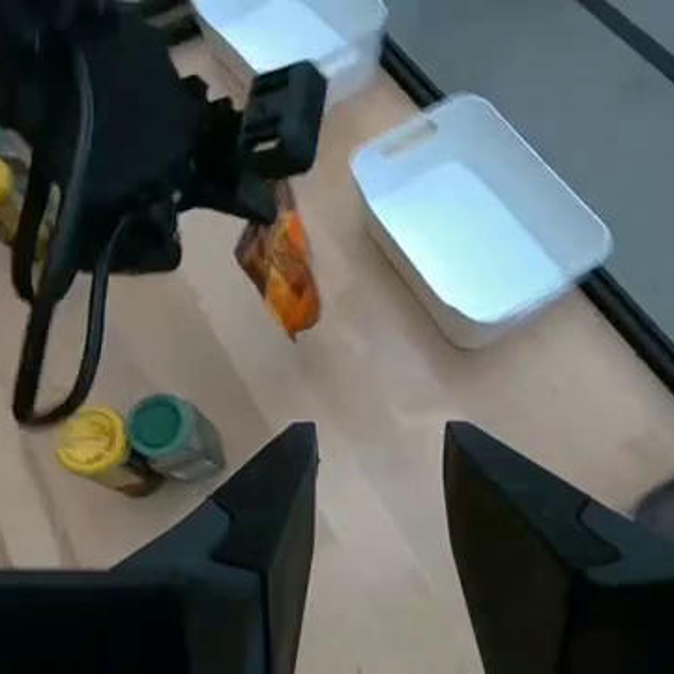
Q1. What depth does the camera see the green-lidded jar at column 175, row 440 at (cm)? Return JSON.
A1. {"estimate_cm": 40.8}

Q2. How much do the fingers need to go left or right to get in line with the thin brown packet at column 274, row 246 (cm)? Return JSON. Use signs: + is right.
A2. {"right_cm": -4.2}

Q3. What's the forward offset of the yellow-lidded jar at column 96, row 455 from the fingertips along the tool axis (cm)? Return JSON.
A3. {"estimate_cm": 25.9}

Q4. Distance and direction, both horizontal and vertical, from the gripper's aim to the yellow-lidded jar at column 96, row 455 (cm)? Return JSON. Use signs: + is right and up.
A4. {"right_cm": -16.2, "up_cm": -16.1}

Q5. If the end effector travels 20cm straight along where it's pointed, does it stop short of the thin brown packet at column 274, row 246? Return JSON.
A5. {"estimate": true}

Q6. How far left or right of the fingertips is the green-lidded jar at column 175, row 440 (cm)? Return JSON. Count right as positive.
A6. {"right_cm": -10.8}

